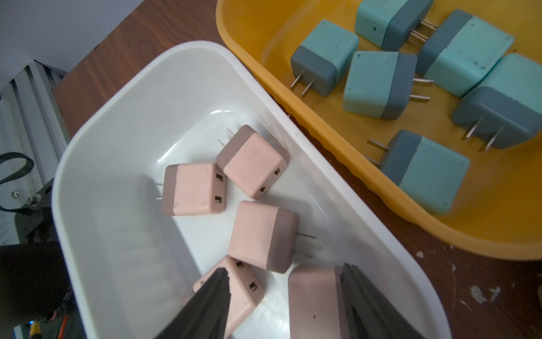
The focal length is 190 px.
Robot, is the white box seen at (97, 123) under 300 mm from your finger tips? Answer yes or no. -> Yes
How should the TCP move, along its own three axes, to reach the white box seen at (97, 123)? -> Left: 139 mm, up: 54 mm, forward: 79 mm
